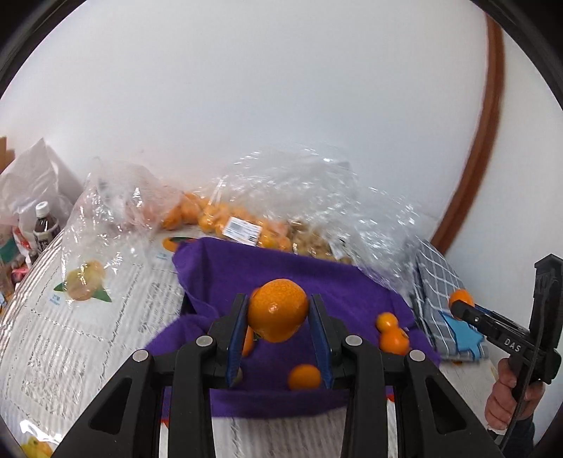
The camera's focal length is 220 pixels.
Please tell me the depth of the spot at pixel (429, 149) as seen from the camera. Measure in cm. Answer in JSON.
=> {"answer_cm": 44.5}
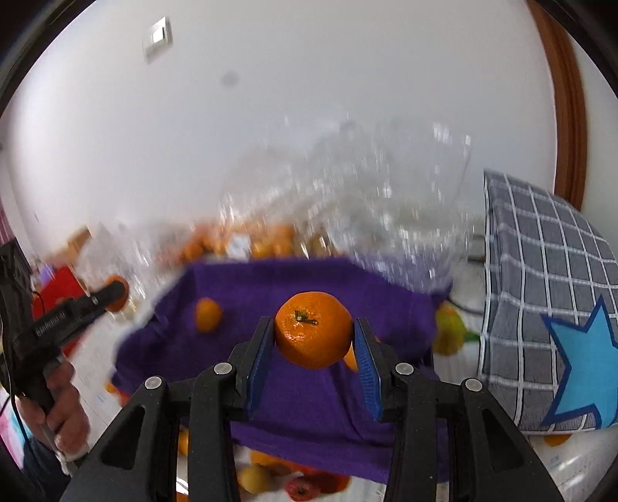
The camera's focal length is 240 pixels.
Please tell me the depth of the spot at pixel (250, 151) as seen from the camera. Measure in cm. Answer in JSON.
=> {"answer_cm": 40.4}
